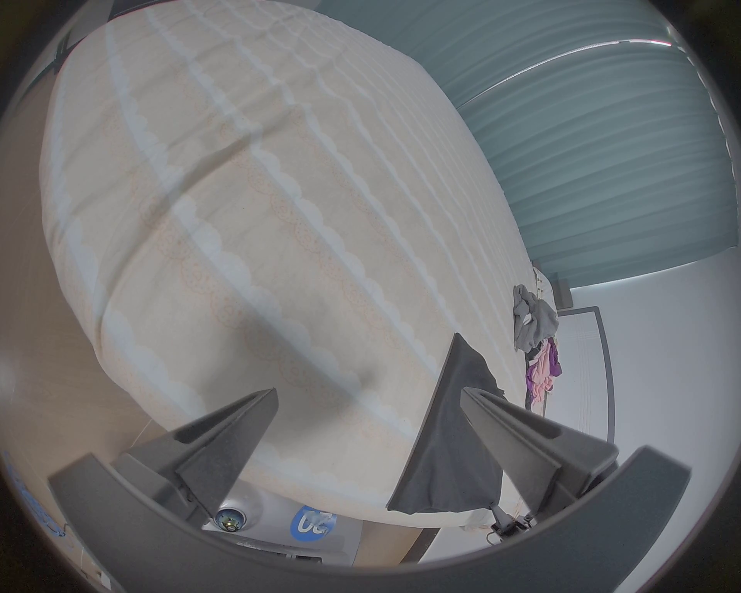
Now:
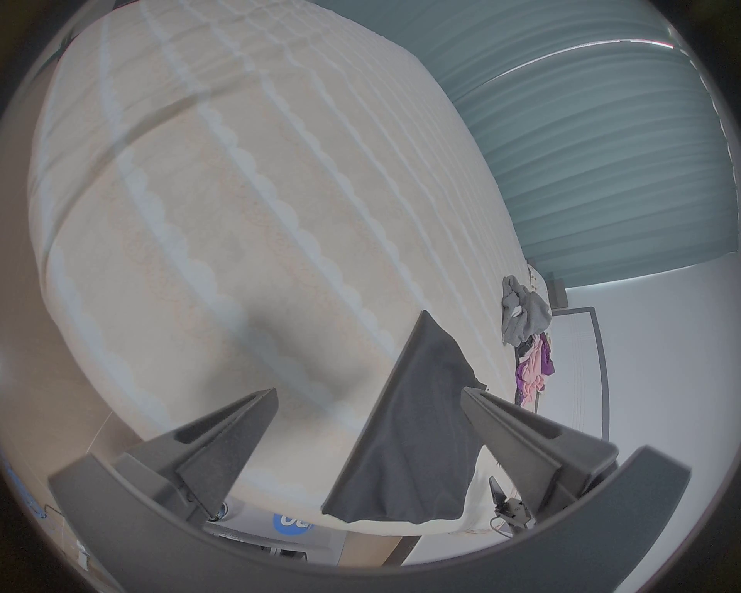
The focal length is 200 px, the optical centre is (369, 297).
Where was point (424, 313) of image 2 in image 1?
[457, 335]
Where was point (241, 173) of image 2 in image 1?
[313, 227]
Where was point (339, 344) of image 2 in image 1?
[401, 372]
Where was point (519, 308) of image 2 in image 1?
[529, 316]
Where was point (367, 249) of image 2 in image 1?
[415, 287]
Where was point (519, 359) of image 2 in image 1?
[528, 362]
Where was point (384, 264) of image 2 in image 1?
[427, 297]
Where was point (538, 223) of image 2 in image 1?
[543, 226]
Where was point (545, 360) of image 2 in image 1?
[553, 363]
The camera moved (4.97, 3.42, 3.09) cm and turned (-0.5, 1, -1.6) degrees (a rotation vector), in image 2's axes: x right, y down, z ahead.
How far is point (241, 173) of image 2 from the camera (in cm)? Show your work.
Same point in image 1: (313, 227)
Lens distortion: too large to triangulate
Depth: about 11.9 cm
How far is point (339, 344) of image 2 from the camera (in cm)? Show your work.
Same point in image 1: (401, 372)
Lens distortion: small
Corrected for the turn = (401, 372) rotated by (0.5, -1, 1.6) degrees = (395, 371)
Parallax in x = 395 - 339 = 56 px
Pixels from centre = 395 - 369 = 26 px
Depth = (focal length * move right - pixels from centre * move ahead) / parallax = (200 * 4.97 - 26 * 3.09) / 56 = (994 - 80.34) / 56 = 913.66 / 56 = 16.3 cm
